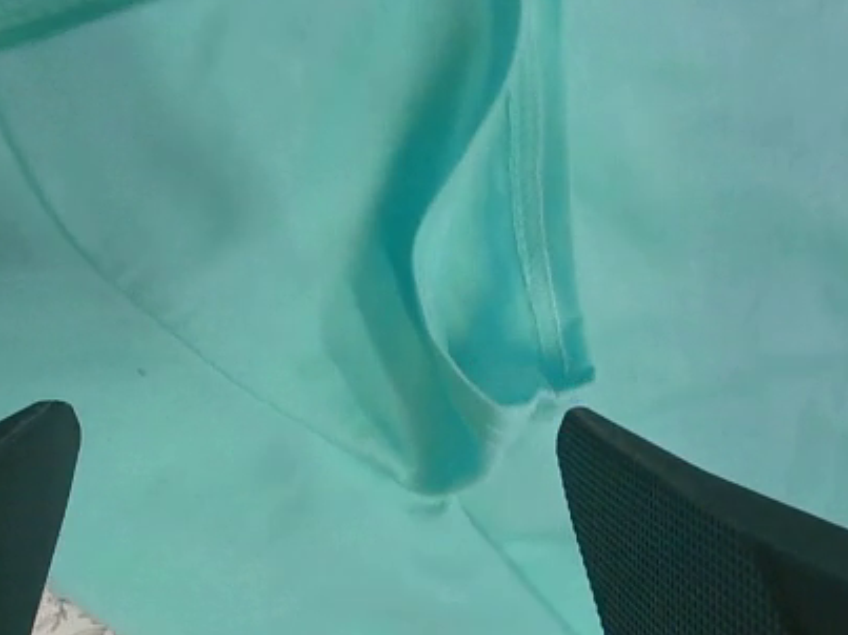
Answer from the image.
Please estimate how far the teal cloth at x=407, y=120 lies ahead of the gripper tips along its pointing axis. Give it in cm. Number only. 9
